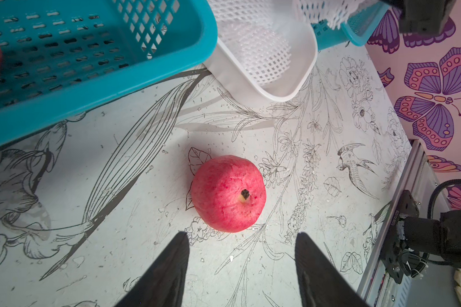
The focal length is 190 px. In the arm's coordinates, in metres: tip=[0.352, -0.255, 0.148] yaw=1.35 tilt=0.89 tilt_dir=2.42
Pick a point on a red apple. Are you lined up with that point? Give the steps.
Red apple: at (227, 189)
Where the gripper would land if it went straight down: (180, 216)
Error right in the image ≈ 0.022 m
Error up in the image ≈ 0.024 m
Image right, in the arm's axes = (cos(yaw), sin(yaw)) = (cos(1.35), sin(1.35)) = (0.219, 0.976)
Image up, in the arm's axes = (-sin(yaw), cos(yaw)) = (-0.976, 0.219)
Move = error right × image right + error up × image up = 0.022 × (0.219, 0.976) + 0.024 × (-0.976, 0.219) = (-0.019, 0.027) m
Target = tip + move = (0.352, -0.255) + (-0.019, 0.027) = (0.333, -0.228) m
Distance to move = √((-0.019)² + 0.027²) = 0.033 m
Lined up (within 0.02 m)? 0.033 ≥ 0.02, so no
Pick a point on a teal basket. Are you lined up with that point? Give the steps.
Teal basket: at (94, 32)
Where the gripper would land if it went straight down: (180, 216)
Error right in the image ≈ -0.103 m
Error up in the image ≈ 0.172 m
Image right, in the arm's axes = (cos(yaw), sin(yaw)) = (cos(1.35), sin(1.35)) = (0.219, 0.976)
Image up, in the arm's axes = (-sin(yaw), cos(yaw)) = (-0.976, 0.219)
Move = error right × image right + error up × image up = -0.103 × (0.219, 0.976) + 0.172 × (-0.976, 0.219) = (-0.190, -0.063) m
Target = tip + move = (0.352, -0.255) + (-0.190, -0.063) = (0.162, -0.318) m
Distance to move = √((-0.190)² + (-0.063)²) = 0.200 m
Lined up (within 0.02 m)? 0.200 ≥ 0.02, so no
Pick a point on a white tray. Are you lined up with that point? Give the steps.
White tray: at (221, 64)
Where the gripper would land if it went straight down: (180, 216)
Error right in the image ≈ 0.023 m
Error up in the image ≈ 0.158 m
Image right, in the arm's axes = (cos(yaw), sin(yaw)) = (cos(1.35), sin(1.35)) = (0.219, 0.976)
Image up, in the arm's axes = (-sin(yaw), cos(yaw)) = (-0.976, 0.219)
Move = error right × image right + error up × image up = 0.023 × (0.219, 0.976) + 0.158 × (-0.976, 0.219) = (-0.149, 0.057) m
Target = tip + move = (0.352, -0.255) + (-0.149, 0.057) = (0.203, -0.198) m
Distance to move = √((-0.149)² + 0.057²) = 0.160 m
Lined up (within 0.02 m)? 0.160 ≥ 0.02, so no
